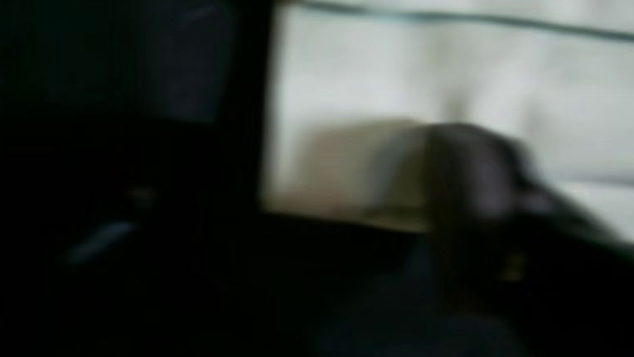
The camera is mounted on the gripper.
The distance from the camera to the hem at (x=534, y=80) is 9.9cm.
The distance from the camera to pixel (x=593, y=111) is 10.0cm.
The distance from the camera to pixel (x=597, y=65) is 9.9cm.
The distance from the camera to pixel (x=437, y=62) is 9.9cm.
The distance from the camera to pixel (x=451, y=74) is 10.0cm.
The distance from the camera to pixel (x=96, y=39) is 11.2cm.
